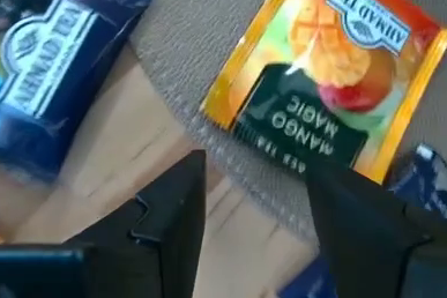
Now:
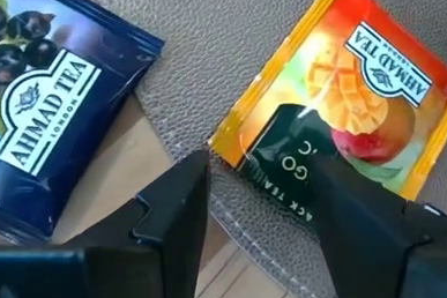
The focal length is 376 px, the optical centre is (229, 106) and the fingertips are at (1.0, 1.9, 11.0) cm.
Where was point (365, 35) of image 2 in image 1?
out of view
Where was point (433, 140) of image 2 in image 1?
[414, 86]
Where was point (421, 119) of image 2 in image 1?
[401, 67]
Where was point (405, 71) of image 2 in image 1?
[385, 21]
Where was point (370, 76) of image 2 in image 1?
[351, 29]
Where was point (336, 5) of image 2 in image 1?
out of view
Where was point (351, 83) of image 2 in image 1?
[333, 38]
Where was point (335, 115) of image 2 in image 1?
[320, 70]
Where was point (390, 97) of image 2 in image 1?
[372, 49]
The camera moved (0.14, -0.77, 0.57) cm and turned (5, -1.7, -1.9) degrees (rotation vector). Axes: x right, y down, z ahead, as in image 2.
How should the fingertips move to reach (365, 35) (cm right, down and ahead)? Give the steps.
Same point in image 1: out of view, so can't triangulate
Depth ≈ 12.7 cm
Right of the camera = (x - centre x) × depth / focal length = (365 - 229) × 12.7 / 376 = 4.6 cm
Down from the camera = (y - centre y) × depth / focal length = (35 - 106) × 12.7 / 376 = -2.4 cm
From the fingertips = (right, down, depth) - fingertips = (4.6, -2.4, 12.7) - (1.0, 1.9, 11.0) = (3.6, -4.3, 1.7) cm
If I closed now, would that point be between the fingertips? no
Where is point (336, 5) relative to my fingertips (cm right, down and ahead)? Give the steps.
Same point in image 1: out of view, so can't triangulate
Depth ≈ 12.8 cm
Right of the camera = (x - centre x) × depth / focal length = (336 - 229) × 12.8 / 376 = 3.6 cm
Down from the camera = (y - centre y) × depth / focal length = (5 - 106) × 12.8 / 376 = -3.4 cm
From the fingertips = (right, down, depth) - fingertips = (3.6, -3.4, 12.8) - (1.0, 1.9, 11.0) = (2.6, -5.3, 1.8) cm
If I closed now, would that point be between the fingertips? no
